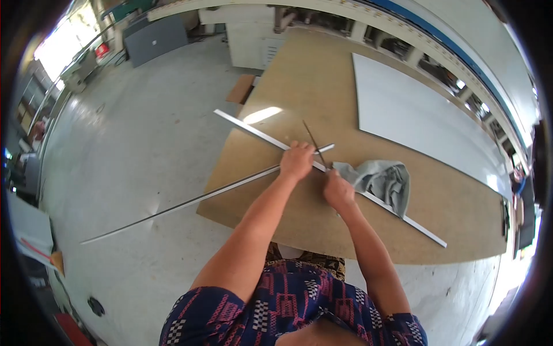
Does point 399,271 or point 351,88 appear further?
point 399,271

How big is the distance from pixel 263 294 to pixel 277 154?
413 millimetres

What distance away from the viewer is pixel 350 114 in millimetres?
593

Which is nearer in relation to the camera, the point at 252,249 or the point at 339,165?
the point at 252,249

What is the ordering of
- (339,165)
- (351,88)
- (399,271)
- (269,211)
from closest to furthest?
(269,211), (339,165), (351,88), (399,271)

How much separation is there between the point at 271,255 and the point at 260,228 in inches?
9.58

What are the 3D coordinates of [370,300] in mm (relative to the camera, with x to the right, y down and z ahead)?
(161, 236, 206)

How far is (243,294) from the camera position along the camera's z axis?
17.6 cm

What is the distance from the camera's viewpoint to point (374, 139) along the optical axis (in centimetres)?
56.9

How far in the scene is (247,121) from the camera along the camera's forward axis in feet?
1.970

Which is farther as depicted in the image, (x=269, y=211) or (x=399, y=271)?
(x=399, y=271)

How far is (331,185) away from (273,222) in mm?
183

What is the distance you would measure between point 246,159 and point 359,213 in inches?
13.87

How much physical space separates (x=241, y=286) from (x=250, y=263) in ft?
0.164

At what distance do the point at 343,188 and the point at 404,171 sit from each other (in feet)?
0.958

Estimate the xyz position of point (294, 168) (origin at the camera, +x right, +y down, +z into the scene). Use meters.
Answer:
(0.044, 0.010, 0.460)

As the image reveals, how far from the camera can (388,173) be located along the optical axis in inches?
20.34

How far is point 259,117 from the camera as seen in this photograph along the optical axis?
60.4 cm

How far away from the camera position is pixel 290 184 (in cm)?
42.9

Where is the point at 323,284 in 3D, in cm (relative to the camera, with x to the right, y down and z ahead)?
(7.8, 20.3, 24.2)

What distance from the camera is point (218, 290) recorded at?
0.535ft

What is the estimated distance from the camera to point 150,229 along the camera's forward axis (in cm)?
94.2

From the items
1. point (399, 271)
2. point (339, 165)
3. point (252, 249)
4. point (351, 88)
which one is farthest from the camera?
point (399, 271)
